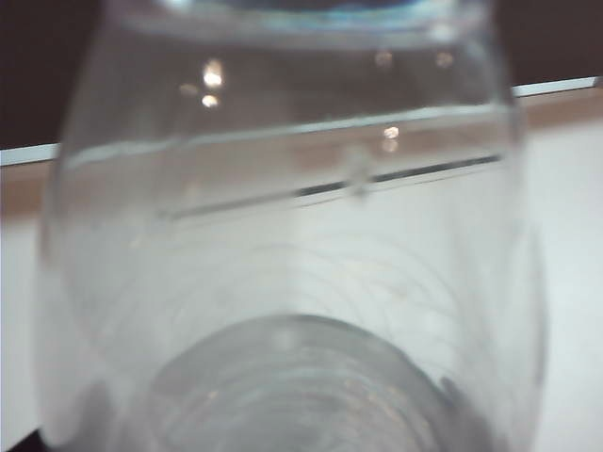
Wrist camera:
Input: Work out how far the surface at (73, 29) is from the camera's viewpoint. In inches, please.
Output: roughly 14.2 in
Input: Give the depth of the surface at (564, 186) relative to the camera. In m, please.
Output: roughly 0.420 m
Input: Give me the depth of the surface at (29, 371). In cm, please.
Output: roughly 23.7 cm
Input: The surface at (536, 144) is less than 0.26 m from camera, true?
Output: no
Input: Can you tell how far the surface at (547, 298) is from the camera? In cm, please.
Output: roughly 29.4 cm
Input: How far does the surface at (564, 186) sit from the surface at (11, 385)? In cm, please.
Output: roughly 46.9 cm
